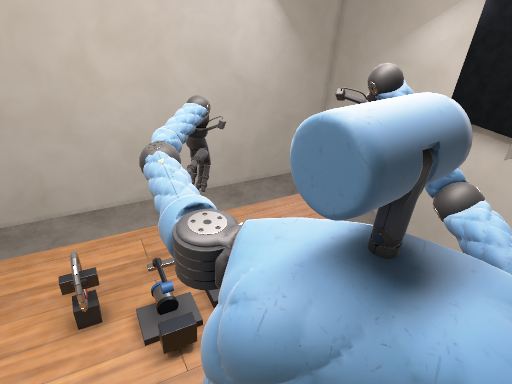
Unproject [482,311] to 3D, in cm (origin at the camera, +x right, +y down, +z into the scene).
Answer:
(24.1, 12.7, 36.4)

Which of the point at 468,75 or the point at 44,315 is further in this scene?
the point at 468,75

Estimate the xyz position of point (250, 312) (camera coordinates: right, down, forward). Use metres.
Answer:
(-0.006, 0.130, 0.369)

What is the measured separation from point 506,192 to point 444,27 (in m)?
1.213

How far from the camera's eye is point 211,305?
1284 mm

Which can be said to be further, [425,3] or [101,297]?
[425,3]

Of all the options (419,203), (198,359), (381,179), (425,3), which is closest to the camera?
(381,179)

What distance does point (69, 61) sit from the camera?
246.3 centimetres

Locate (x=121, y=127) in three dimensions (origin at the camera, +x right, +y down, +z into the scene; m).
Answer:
(-1.119, -0.537, 2.852)

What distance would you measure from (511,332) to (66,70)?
2872 mm

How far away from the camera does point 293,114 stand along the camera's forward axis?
11.793ft

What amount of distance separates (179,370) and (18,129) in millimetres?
2331

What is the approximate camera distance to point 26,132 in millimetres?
2554

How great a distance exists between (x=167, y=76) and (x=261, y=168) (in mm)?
1399

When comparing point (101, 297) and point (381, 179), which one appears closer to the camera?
point (381, 179)

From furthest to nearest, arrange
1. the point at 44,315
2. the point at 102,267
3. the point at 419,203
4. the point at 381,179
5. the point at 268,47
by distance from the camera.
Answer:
1. the point at 268,47
2. the point at 419,203
3. the point at 102,267
4. the point at 44,315
5. the point at 381,179

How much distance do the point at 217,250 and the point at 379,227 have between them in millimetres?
222

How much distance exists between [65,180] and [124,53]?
1149 millimetres

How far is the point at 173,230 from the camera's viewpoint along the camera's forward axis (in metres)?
0.522

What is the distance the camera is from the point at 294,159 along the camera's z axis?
38.2 cm

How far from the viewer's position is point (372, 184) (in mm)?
310

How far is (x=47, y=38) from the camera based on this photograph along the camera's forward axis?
234.1 centimetres

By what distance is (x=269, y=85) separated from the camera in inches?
129.88
